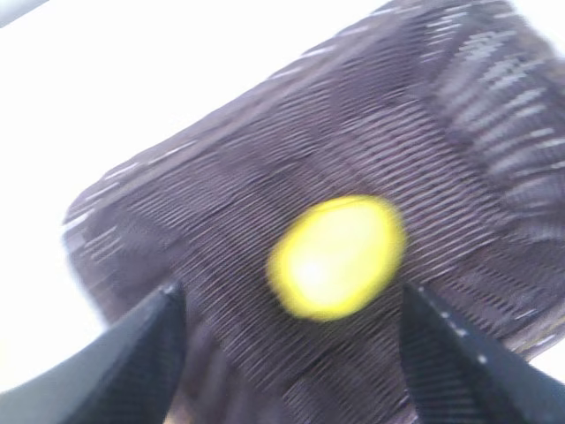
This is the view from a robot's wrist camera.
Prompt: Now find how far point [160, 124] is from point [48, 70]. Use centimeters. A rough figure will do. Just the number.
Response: 9

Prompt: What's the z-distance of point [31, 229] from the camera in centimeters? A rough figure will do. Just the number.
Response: 32

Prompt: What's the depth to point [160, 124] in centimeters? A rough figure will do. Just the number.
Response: 33

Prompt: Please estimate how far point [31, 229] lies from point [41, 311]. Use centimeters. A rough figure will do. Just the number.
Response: 6

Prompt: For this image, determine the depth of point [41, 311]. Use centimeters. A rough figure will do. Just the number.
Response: 31

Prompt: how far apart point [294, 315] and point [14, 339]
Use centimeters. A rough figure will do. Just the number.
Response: 20

